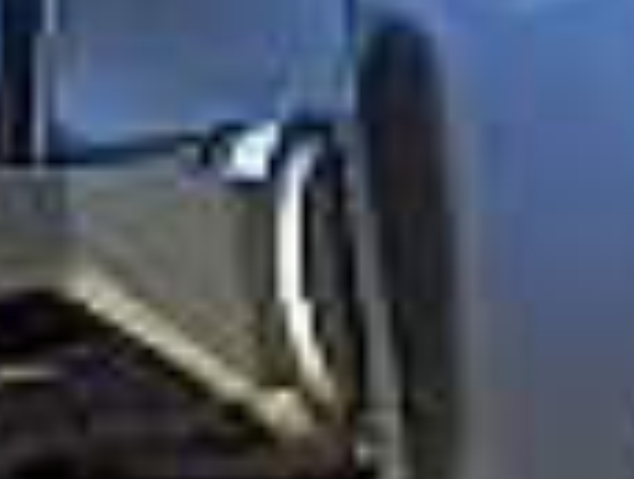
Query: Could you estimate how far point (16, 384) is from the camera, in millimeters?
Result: 268 millimeters
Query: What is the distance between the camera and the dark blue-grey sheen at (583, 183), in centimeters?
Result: 37.9 centimeters
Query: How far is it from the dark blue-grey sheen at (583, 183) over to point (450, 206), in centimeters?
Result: 5.3 centimeters
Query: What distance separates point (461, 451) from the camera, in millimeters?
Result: 384 millimeters
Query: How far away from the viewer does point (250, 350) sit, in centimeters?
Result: 32.3 centimeters
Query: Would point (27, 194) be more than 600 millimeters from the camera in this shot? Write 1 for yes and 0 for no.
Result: 0
